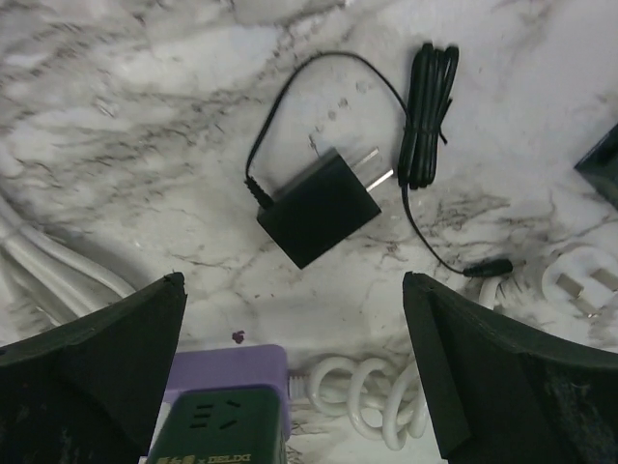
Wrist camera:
Operator: If I'm looking through this camera, how far away is the black square plug adapter @ (319, 208)? Report lengths in centimetres.
Robot: 18.3
Operator: camera distance: the green socket cube @ (217, 430) less than the spot at pixel (306, 442)?
Robot: Yes.
Operator: Do you think the spot at pixel (487, 294) or the spot at pixel (293, 200) is closer to the camera?
Robot: spot at pixel (293, 200)
Operator: Check if the spot at pixel (41, 142) is closer to camera than the spot at pixel (360, 359).
Robot: Yes.
